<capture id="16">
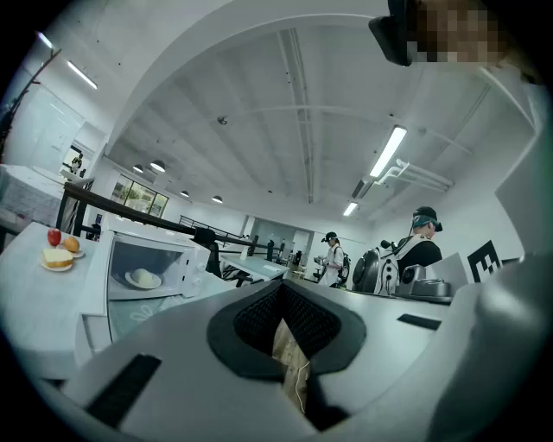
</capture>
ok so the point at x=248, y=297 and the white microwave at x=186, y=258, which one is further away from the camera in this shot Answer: the white microwave at x=186, y=258
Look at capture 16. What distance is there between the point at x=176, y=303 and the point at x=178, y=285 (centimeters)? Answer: 8.7 cm
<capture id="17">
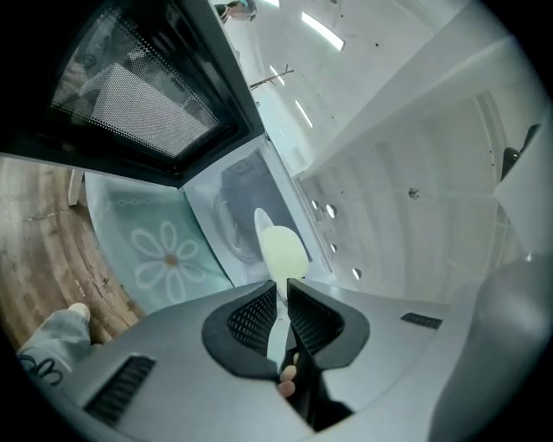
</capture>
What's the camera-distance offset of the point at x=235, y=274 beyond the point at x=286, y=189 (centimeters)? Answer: 4.1 cm
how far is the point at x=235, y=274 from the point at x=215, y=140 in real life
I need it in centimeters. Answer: 29.7 cm
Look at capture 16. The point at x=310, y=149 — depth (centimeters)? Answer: 287.7 cm
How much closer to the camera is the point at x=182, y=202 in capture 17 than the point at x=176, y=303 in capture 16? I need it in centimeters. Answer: 13.8 cm
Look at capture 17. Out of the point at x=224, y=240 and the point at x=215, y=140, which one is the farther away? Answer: the point at x=224, y=240
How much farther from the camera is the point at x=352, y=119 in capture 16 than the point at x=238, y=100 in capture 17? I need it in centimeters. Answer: 171.1 cm
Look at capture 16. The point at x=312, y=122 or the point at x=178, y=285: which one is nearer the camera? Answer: the point at x=178, y=285
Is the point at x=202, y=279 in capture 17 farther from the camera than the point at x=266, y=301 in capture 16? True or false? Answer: true
